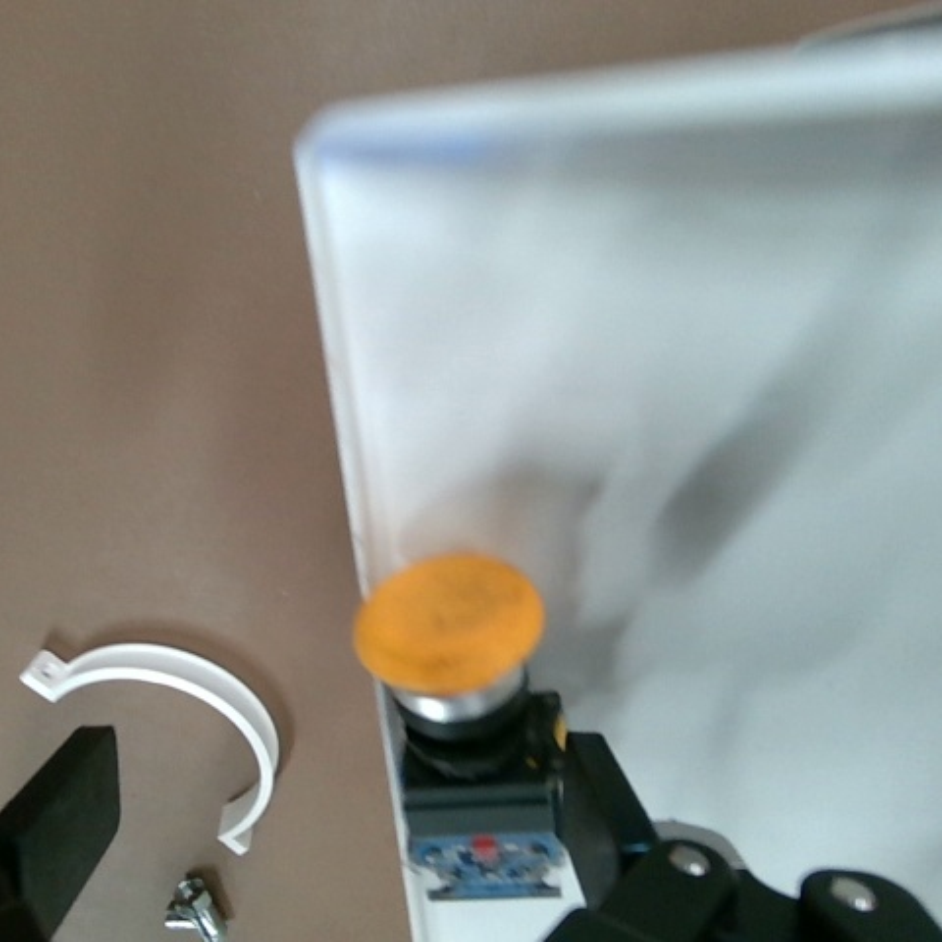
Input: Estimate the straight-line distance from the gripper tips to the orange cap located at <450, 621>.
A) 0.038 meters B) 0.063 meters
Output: A) 0.038 meters
